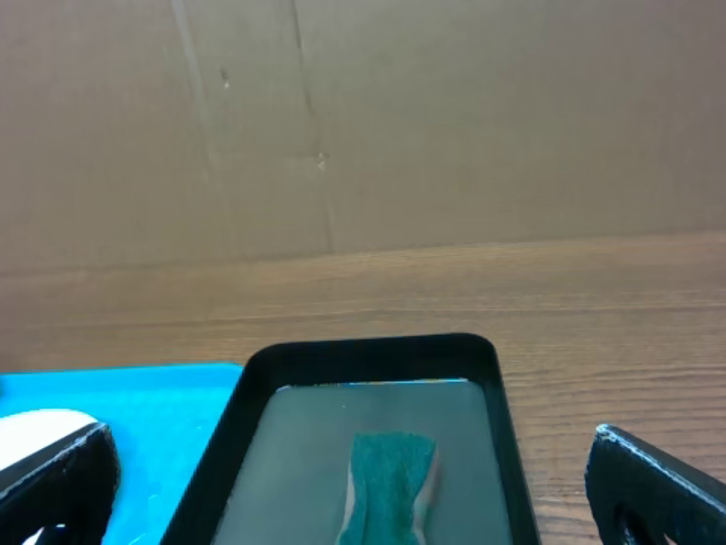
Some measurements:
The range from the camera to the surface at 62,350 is 519 mm.
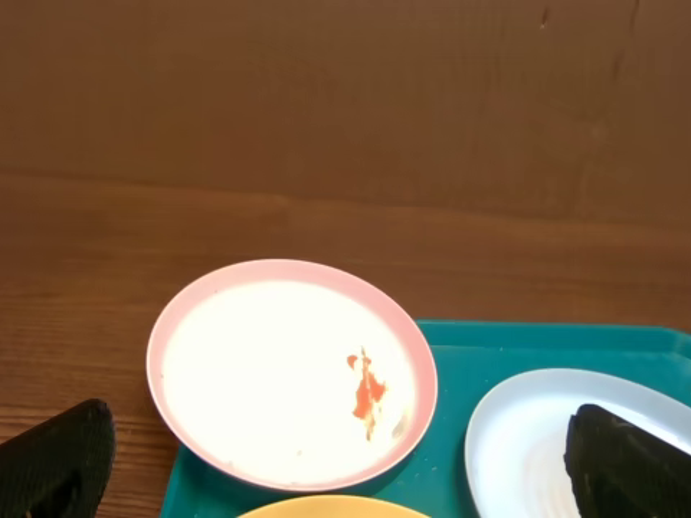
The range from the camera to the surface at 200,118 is 568 mm.
